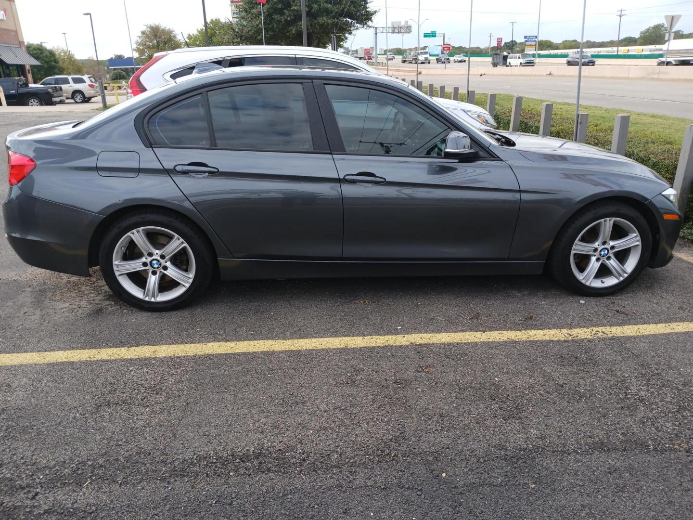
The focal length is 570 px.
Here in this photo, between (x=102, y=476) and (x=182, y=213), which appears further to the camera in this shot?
(x=182, y=213)

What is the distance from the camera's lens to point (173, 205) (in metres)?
3.81

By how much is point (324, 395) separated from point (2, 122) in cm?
2059

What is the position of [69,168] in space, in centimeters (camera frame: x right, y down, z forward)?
(-185, -61, 381)

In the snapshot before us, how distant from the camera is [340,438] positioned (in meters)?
2.68

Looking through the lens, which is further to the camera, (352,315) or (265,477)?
(352,315)

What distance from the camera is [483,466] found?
8.17ft

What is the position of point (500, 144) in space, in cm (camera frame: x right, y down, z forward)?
(114, -86, 424)

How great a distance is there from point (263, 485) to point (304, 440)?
33 centimetres

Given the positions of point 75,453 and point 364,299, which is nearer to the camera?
point 75,453

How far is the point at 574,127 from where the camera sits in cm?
884

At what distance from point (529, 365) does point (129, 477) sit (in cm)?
220

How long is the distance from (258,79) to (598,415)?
2.96 meters

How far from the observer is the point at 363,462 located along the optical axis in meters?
2.52

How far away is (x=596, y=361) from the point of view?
337 cm

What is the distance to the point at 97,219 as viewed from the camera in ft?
12.5

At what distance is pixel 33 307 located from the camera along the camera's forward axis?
4.18m

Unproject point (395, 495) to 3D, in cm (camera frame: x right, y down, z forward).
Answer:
(20, 96, 232)

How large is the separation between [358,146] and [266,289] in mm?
1352

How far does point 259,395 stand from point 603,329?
2305mm

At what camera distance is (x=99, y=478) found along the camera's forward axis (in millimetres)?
2422
